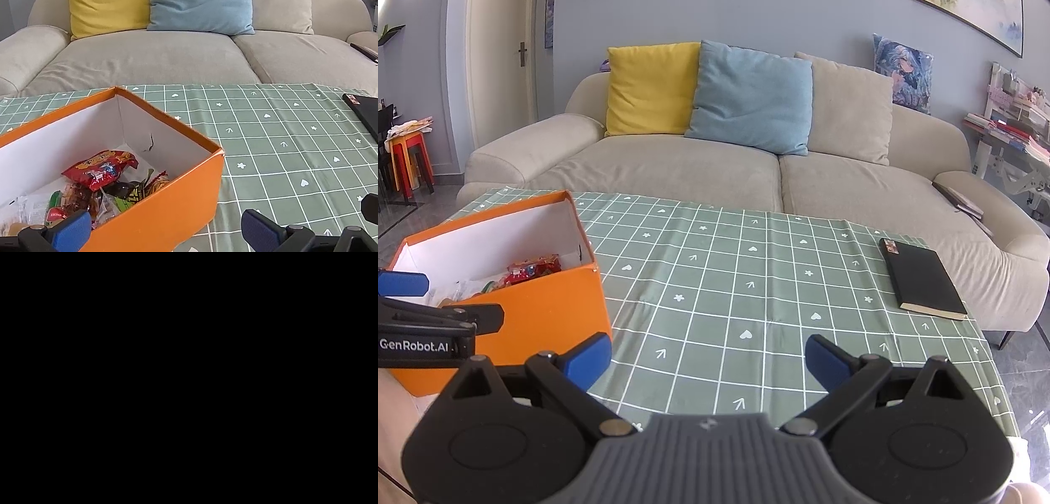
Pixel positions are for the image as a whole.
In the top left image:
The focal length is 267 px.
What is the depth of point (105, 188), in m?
0.329
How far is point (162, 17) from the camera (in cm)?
100.0
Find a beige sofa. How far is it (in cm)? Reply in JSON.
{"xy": [165, 62], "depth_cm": 75.4}
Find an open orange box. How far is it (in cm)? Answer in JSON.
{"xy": [150, 215], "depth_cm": 23.0}
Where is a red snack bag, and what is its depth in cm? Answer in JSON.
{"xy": [102, 169], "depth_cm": 34.1}
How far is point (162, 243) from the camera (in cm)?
27.2
